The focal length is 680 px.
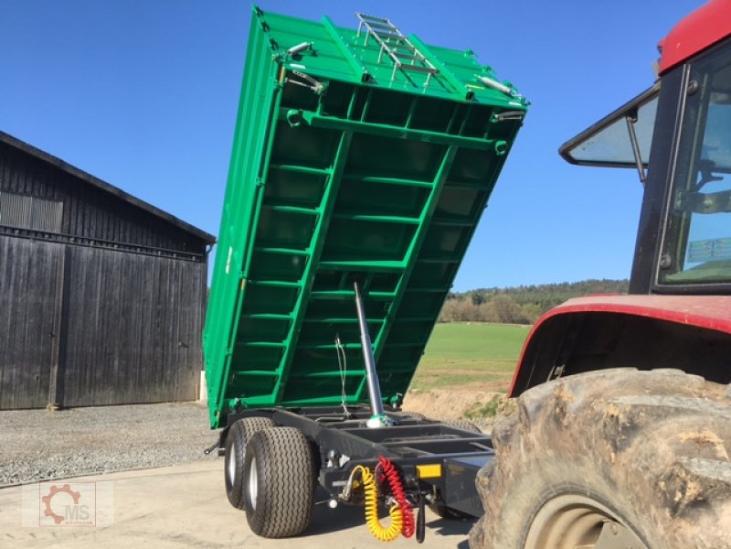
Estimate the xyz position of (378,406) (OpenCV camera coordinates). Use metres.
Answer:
(0.12, 1.24, 6.33)

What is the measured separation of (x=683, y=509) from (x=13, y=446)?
11405 mm

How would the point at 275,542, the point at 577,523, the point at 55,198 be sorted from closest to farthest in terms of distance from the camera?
the point at 577,523
the point at 275,542
the point at 55,198

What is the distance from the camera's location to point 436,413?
18.0 meters

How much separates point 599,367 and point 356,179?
3195mm

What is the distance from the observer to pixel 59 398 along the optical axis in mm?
15836

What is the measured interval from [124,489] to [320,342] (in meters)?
2.86

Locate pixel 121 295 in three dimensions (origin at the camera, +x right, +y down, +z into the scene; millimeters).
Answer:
(-6136, 516, 16953)

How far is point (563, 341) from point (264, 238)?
11.5ft

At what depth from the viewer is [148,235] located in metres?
17.5

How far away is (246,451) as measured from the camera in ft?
20.1

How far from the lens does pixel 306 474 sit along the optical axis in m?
5.57

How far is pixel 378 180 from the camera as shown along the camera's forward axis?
19.1 ft

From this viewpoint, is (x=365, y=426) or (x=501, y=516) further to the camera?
(x=365, y=426)

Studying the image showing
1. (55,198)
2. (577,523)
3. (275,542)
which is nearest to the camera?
(577,523)

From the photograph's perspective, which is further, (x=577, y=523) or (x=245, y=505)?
(x=245, y=505)

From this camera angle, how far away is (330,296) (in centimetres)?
644

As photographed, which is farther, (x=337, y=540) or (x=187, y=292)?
(x=187, y=292)

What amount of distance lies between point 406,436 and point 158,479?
12.0ft

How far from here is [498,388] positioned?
70.8ft

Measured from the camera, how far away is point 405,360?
301 inches

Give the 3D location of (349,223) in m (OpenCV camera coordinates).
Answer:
(-0.14, -0.46, 6.11)

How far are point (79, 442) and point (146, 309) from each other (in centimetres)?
635
